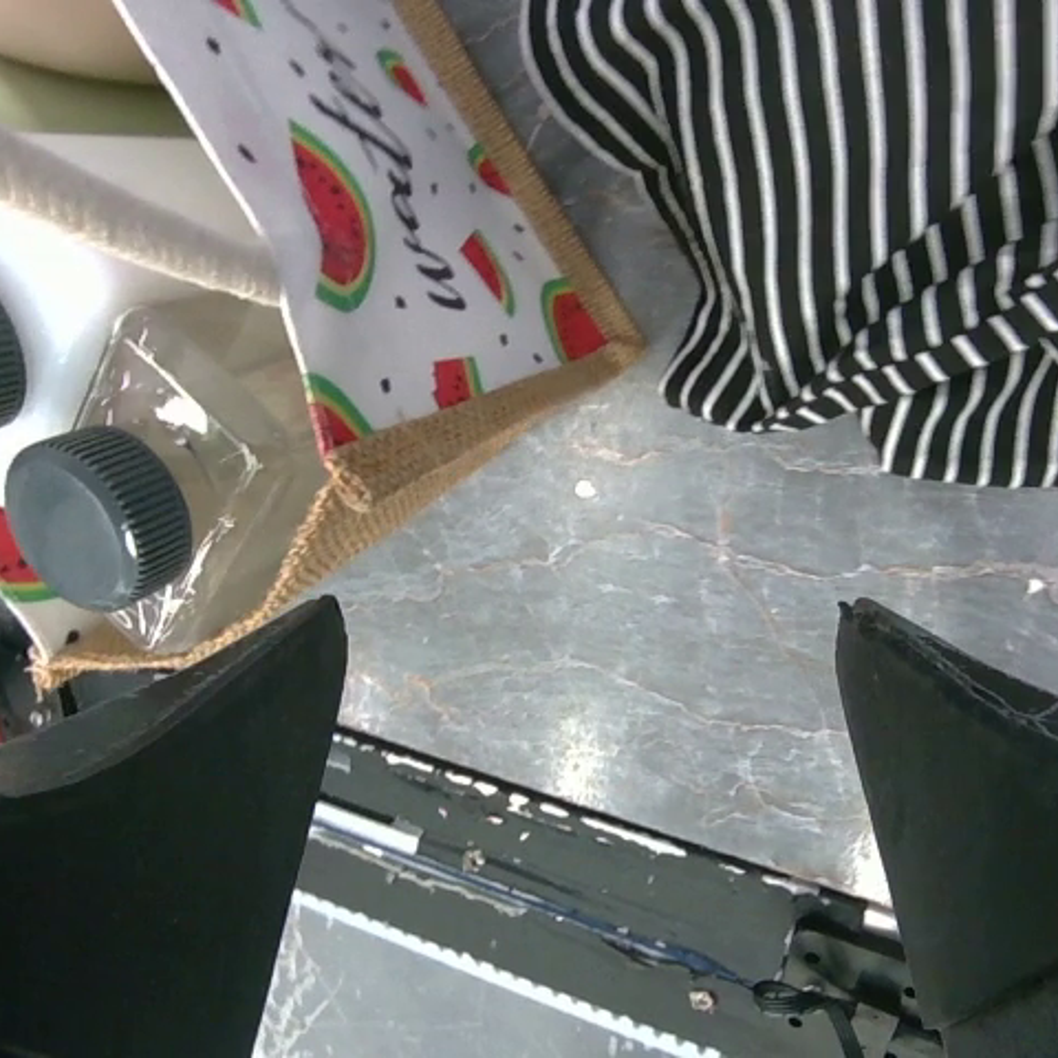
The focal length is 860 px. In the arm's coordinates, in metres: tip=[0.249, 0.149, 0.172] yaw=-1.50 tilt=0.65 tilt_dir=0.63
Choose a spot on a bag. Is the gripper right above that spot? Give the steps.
Bag: pixel (355, 104)
Going straight down, the gripper lands at: (766, 427)
Offset right in the picture ≈ -0.097 m
Offset up in the picture ≈ 0.094 m
Picture right, in the arm's axes = (cos(yaw), sin(yaw)) = (cos(-1.50), sin(-1.50)) = (0.071, -0.997)
Picture up, in the arm's axes = (-sin(yaw), cos(yaw)) = (0.997, 0.071)
Move = offset right × picture right + offset up × picture up = -0.097 × (0.071, -0.997) + 0.094 × (0.997, 0.071) = (0.087, 0.103) m
New position = tip + move = (0.249, 0.149) + (0.087, 0.103) = (0.336, 0.252) m
Distance to move = √(0.087² + 0.103²) = 0.135 m
Lined up (within 0.02 m)? 0.135 ≥ 0.02, so no
